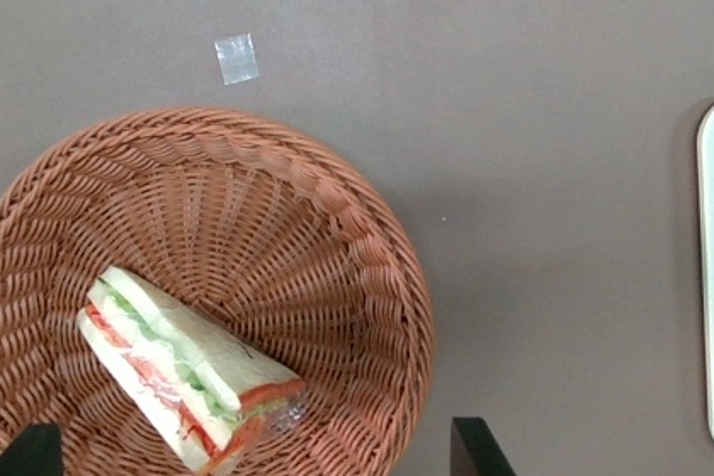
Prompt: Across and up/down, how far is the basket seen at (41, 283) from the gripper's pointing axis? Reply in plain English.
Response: To center the basket seen at (41, 283) on the tool axis, the gripper moves 163 millimeters to the left and 59 millimeters down.

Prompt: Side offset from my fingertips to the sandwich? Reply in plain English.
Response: To be in line with the sandwich, the fingertips should slide 49 millimeters to the left.

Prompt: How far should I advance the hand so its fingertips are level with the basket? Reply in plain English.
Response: To be level with the basket, the gripper must still advance 279 millimeters.

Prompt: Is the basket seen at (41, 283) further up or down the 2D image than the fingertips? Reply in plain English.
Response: The basket seen at (41, 283) is further up in the 2D image.

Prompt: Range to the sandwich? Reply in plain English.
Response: As far as I can tell, the sandwich is 364 millimeters from the camera.

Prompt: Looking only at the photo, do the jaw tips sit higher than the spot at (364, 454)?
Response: Yes.

